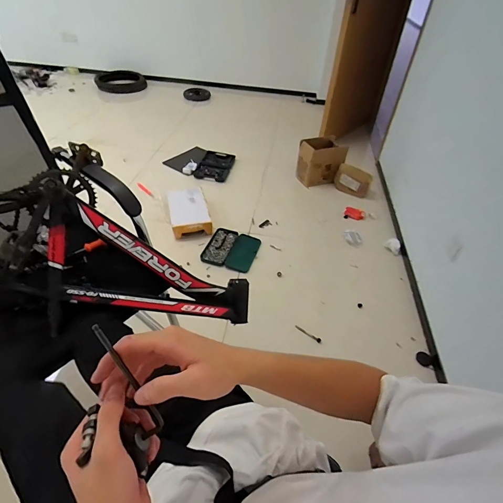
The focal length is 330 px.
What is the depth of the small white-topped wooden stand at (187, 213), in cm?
177.4
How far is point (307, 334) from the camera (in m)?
1.31
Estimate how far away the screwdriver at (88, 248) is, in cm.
92.6
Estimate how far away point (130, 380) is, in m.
0.30
